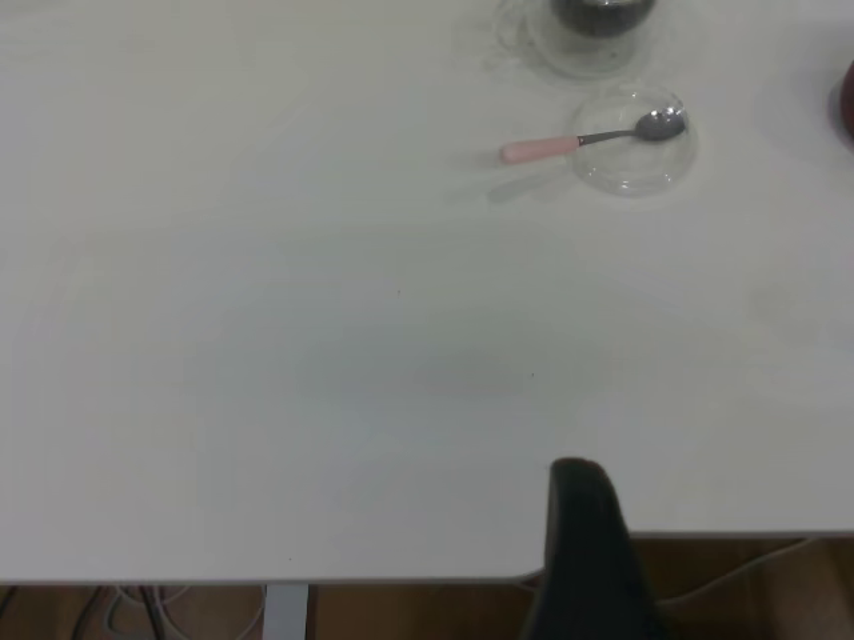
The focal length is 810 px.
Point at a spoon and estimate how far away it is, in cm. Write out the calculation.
Location: (542, 150)
Edges: (503, 161), (685, 120)
Apparent span = sqrt((685 - 503)^2 + (161 - 120)^2) = 187 px
Real span: about 13.1 cm
Distance from the camera = focal length * real span / apparent span = 810 * 13.1 / 187 = 56.7 cm
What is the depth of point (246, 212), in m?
0.55
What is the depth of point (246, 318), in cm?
51.9
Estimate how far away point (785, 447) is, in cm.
47.7
